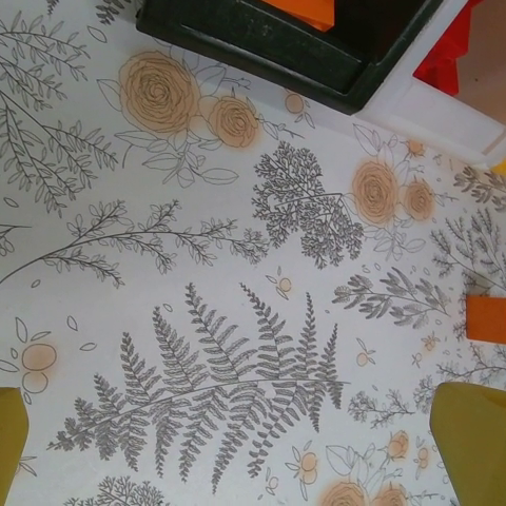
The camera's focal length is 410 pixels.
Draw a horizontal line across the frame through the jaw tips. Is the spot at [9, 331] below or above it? above
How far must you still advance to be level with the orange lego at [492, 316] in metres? 0.169
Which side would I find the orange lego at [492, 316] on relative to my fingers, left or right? right
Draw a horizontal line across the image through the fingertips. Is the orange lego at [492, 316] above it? yes
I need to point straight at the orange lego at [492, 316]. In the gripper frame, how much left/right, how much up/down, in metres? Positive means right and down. 0.189, 0.093
